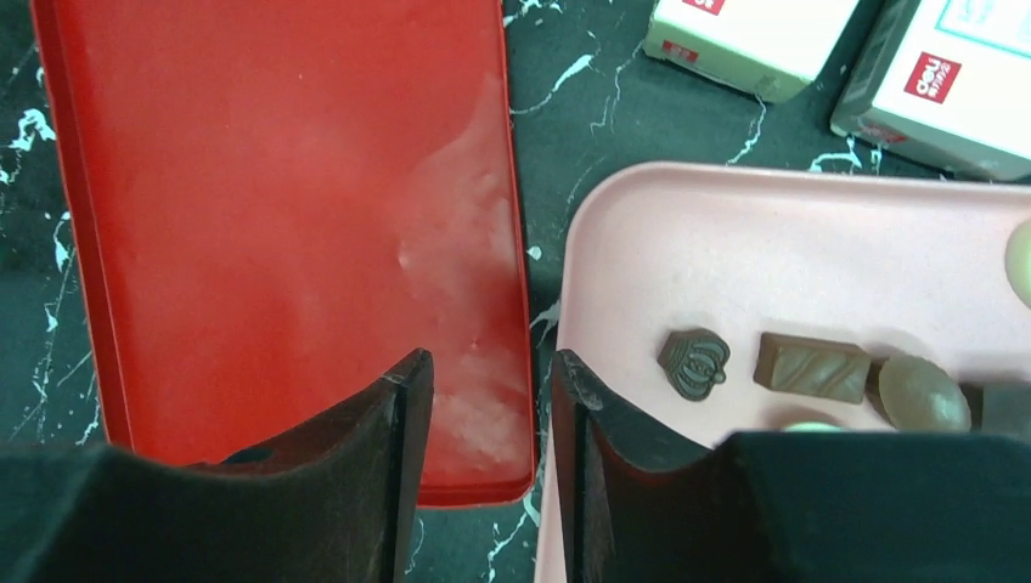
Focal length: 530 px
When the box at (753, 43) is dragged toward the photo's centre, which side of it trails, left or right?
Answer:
Right.
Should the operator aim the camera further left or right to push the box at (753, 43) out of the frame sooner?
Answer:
Left.
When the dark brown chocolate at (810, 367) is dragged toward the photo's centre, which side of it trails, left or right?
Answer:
Right.
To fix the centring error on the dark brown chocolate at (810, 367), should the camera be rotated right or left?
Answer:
Right.
